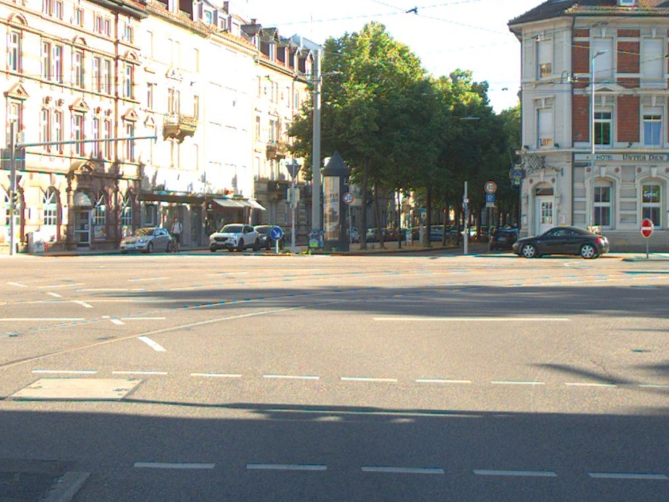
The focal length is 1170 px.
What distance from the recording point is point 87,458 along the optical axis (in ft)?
23.6

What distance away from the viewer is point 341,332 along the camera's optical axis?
1489 centimetres

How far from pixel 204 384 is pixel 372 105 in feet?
192

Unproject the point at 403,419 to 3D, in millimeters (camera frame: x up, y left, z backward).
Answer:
(-1184, -516, -8692)

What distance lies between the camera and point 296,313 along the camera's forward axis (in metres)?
17.4

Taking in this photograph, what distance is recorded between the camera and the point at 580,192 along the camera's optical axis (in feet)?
190

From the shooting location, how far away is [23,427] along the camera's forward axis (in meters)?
7.91

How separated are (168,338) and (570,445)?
6777 millimetres

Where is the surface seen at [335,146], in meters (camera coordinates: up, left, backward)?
(6.05, -0.08, -71.04)

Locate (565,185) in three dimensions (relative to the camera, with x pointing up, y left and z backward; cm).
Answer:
(311, -1144, -5789)

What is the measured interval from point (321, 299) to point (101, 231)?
53.6 m

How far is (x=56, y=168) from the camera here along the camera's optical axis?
216 ft

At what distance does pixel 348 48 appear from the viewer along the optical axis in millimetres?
68116

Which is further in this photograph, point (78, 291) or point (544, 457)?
point (78, 291)

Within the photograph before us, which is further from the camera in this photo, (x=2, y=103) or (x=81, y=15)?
(x=81, y=15)

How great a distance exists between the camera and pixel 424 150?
6955 centimetres

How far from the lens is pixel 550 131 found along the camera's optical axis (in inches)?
2316

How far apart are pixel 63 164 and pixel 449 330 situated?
5402 centimetres

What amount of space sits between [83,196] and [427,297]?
5014 centimetres

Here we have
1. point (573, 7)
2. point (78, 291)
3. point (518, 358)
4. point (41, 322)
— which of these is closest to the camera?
point (518, 358)

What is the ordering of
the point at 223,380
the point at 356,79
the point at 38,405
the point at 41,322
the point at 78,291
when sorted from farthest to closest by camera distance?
1. the point at 356,79
2. the point at 78,291
3. the point at 41,322
4. the point at 223,380
5. the point at 38,405

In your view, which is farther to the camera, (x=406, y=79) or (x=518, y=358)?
(x=406, y=79)

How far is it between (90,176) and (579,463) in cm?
6398
